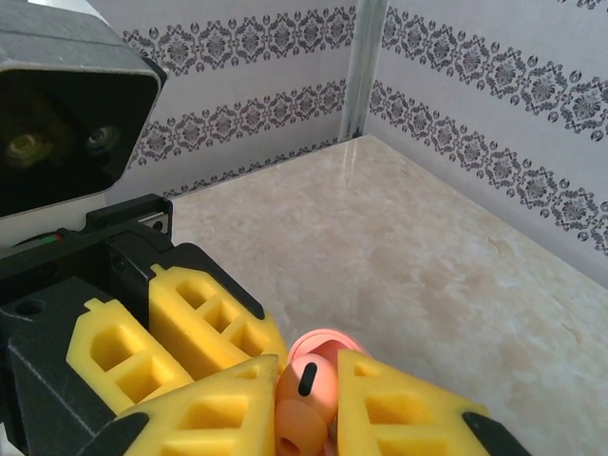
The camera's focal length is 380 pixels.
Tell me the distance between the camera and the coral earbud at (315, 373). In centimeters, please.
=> Approx. 8.5 cm
